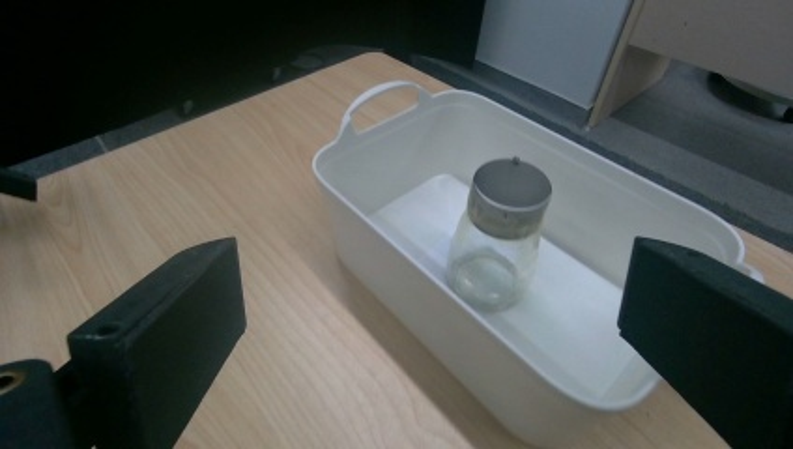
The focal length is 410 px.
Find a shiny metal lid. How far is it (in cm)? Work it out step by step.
Location: (511, 188)
Edges: (499, 236), (519, 159)
Size in pixels = √((519 − 499)² + (236 − 159)²) = 80 px
True size ≈ 5.5 cm
Depth = focal length × true size / size in pixels = 410 × 5.5 / 80 = 28.2 cm
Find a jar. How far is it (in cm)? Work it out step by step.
Location: (494, 247)
Edges: (460, 221), (536, 247)
Size in pixels = √((536 − 460)² + (247 − 221)²) = 80 px
True size ≈ 5.4 cm
Depth = focal length × true size / size in pixels = 410 × 5.4 / 80 = 27.7 cm
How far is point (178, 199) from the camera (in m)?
0.412
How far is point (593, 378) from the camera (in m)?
0.286
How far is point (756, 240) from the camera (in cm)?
37.4
